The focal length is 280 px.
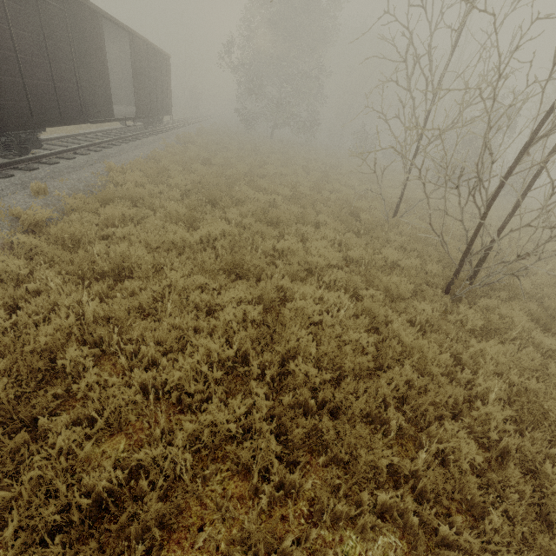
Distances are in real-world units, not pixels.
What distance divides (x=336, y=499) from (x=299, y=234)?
22.1ft

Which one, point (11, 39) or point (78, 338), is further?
point (11, 39)

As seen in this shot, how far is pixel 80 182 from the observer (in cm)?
843

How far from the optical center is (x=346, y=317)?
5.04 meters

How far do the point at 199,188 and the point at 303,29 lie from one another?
2425 centimetres

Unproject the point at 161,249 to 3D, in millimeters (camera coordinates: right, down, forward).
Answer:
(-2496, -603, 5938)

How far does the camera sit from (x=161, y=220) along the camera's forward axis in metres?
7.57

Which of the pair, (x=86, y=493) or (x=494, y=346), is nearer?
(x=86, y=493)

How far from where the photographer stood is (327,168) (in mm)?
20203

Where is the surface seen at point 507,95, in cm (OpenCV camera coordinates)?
(1631, -1292, 1973)

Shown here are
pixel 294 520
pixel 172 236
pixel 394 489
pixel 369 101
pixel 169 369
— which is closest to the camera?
pixel 294 520

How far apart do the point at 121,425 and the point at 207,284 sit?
2.62 meters

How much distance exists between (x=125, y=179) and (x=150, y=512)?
10.4m

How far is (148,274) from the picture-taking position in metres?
5.00

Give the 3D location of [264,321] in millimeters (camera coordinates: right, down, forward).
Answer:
(-232, 741, 4793)

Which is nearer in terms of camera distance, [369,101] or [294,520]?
[294,520]

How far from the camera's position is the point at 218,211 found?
334 inches

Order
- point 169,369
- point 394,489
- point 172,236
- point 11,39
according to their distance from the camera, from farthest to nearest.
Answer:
point 11,39 → point 172,236 → point 169,369 → point 394,489

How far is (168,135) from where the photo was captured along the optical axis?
66.2 ft

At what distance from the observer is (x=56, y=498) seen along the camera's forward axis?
2432 millimetres

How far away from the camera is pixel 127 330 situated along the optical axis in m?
3.84

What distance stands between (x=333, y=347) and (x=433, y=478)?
168cm

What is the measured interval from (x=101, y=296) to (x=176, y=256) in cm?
176
